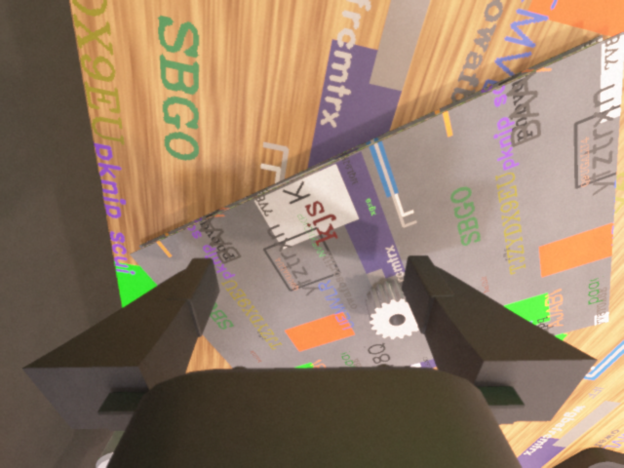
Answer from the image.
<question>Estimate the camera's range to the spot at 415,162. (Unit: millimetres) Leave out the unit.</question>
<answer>123</answer>
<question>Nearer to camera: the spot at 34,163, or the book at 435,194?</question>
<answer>book at 435,194</answer>
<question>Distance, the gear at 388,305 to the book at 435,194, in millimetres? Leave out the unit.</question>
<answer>59</answer>
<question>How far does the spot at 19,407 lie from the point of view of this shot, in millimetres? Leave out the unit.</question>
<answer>201</answer>
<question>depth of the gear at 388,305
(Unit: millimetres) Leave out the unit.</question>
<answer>142</answer>
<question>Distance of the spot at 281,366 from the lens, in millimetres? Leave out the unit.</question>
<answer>189</answer>
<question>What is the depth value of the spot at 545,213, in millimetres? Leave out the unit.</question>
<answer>134</answer>
